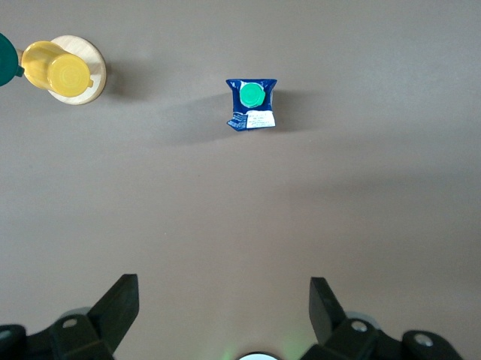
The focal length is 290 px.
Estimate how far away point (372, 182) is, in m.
0.610
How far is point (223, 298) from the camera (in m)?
0.685
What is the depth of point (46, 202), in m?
0.651
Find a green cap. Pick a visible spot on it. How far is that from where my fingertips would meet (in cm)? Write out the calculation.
Where the fingertips would meet: pixel (224, 293), depth: about 16.4 cm
Green cap: pixel (252, 94), depth: about 39.1 cm
Forward = object depth - fingertip depth = 39.1 - 16.4 = 22.7 cm
Right of the fingertips: about 2.4 cm
Down from the fingertips: about -18.2 cm
Distance = sqrt(forward^2 + right^2 + down^2) = sqrt(22.7^2 + 2.4^2 + (-18.2)^2) = 29.2 cm
